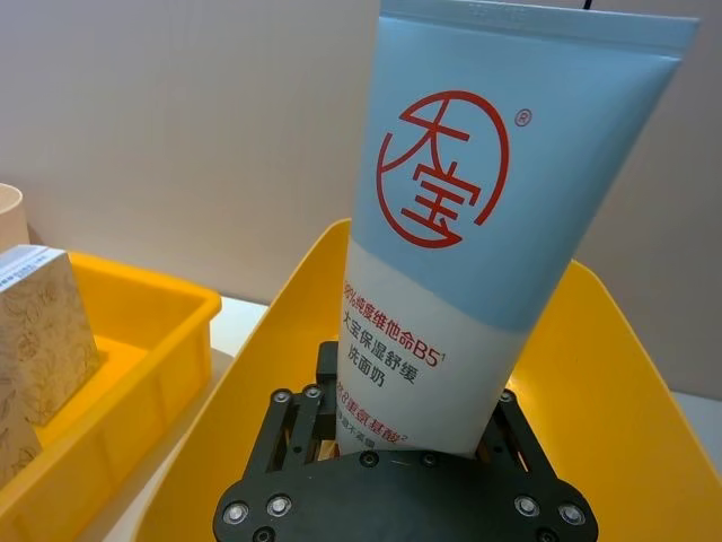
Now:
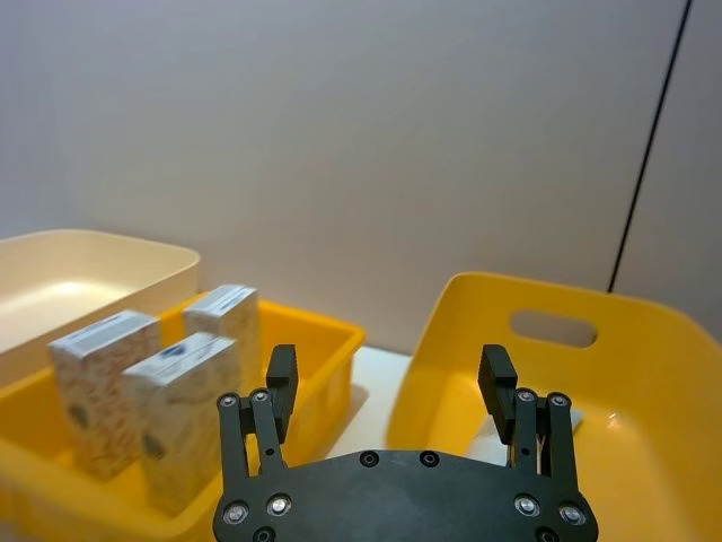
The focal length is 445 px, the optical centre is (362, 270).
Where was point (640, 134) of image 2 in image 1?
hidden
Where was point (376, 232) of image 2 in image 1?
[244, 166]
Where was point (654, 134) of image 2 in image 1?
hidden
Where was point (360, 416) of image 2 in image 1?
hidden
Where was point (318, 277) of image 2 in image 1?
[181, 221]
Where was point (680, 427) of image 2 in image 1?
[573, 399]
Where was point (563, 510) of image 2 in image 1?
on the gripper
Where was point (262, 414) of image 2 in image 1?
on the gripper
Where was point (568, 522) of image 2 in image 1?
on the gripper
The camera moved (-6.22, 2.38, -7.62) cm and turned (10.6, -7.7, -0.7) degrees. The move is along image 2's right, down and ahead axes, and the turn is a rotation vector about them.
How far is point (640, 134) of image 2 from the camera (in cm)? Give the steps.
Match in image 1: hidden, so can't triangulate
Depth by eye ≈ 37.3 cm
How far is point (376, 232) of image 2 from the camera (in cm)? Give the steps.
Match in image 1: (244, 166)
Lens distortion: small
Without the rotation = (244, 166) rotated by (-10.6, 7.7, 0.7) degrees = (309, 251)
Shift in x = 309 − 376 = -67 px
Pixels from centre = 309 − 362 = -53 px
Depth = (focal length × move right − pixels from centre × move ahead) / shift = (445 × (-6.22) − (-53) × (-7.62)) / (-67) = (-2767.9 − 403.86) / (-67) = -3171.76 / (-67) = 47.3 cm
